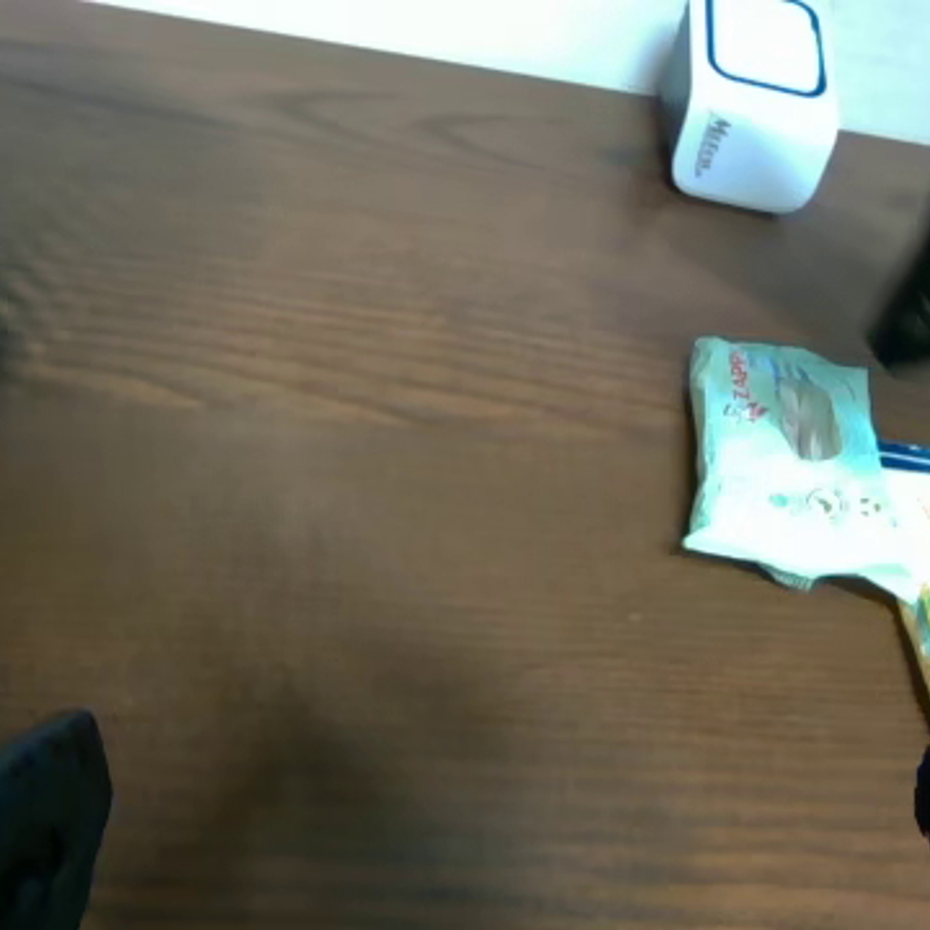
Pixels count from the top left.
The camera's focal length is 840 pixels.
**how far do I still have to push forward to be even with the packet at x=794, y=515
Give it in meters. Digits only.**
0.185

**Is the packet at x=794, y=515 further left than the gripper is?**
no

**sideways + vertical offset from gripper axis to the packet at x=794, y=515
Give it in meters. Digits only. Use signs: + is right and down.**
0.100, 0.071

